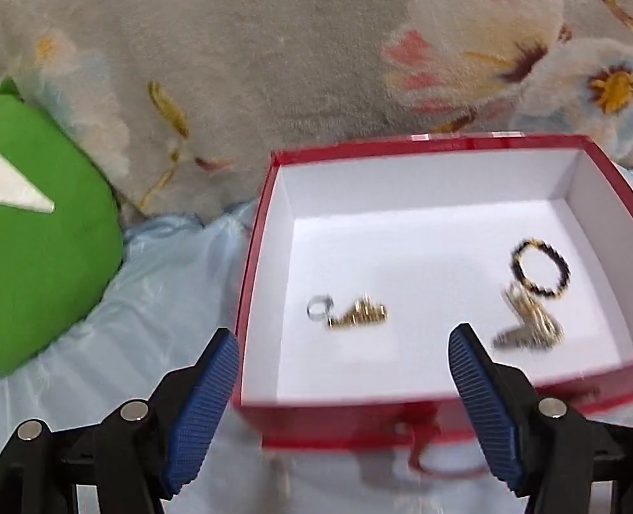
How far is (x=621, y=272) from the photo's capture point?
28.4cm

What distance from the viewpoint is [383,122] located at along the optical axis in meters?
0.382

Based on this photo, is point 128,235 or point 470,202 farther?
point 128,235

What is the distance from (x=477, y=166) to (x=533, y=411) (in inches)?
13.27

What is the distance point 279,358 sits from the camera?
1.052 ft

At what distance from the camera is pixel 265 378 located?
0.907 ft

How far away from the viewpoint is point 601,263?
0.318m

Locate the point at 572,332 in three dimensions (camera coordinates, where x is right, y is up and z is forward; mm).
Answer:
(221, -70, 285)

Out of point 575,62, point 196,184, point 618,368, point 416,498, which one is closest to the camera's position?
point 618,368

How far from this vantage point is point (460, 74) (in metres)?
0.327

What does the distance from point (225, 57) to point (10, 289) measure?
0.324 meters

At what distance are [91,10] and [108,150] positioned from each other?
0.164 meters

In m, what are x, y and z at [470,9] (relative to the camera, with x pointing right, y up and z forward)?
(0.132, 0.214, 0.272)

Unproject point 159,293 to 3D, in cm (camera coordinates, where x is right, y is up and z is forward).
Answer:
(-15.6, -3.8, 36.7)

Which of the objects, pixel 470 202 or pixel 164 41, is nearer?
pixel 164 41

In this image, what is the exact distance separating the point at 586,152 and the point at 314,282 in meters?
0.312

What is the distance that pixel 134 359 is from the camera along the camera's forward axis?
13.15 inches

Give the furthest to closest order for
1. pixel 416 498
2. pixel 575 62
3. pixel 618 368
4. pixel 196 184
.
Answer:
pixel 196 184 → pixel 575 62 → pixel 416 498 → pixel 618 368

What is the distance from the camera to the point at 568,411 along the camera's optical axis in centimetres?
6.9

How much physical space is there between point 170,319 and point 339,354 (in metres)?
0.160

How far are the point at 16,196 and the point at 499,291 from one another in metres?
0.495

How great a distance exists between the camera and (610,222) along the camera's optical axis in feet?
0.981
